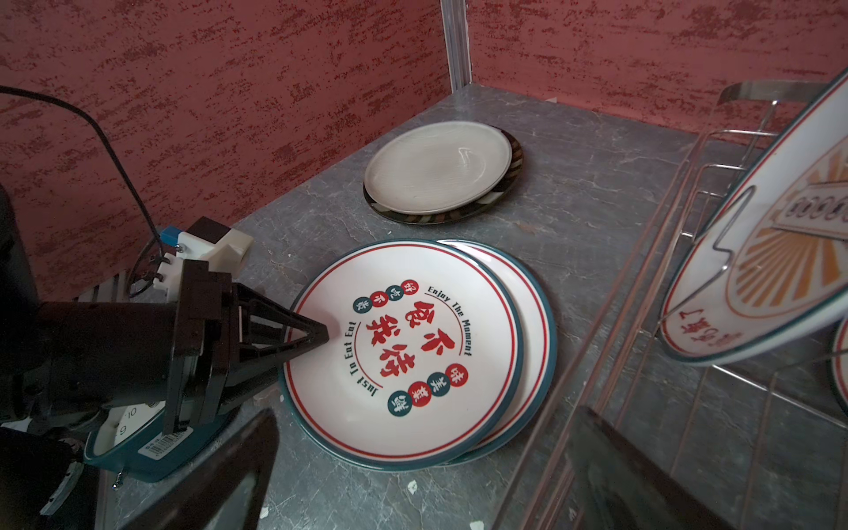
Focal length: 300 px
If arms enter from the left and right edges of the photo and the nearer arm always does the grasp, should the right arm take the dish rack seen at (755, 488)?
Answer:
Yes.
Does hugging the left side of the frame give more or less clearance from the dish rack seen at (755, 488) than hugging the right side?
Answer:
More.
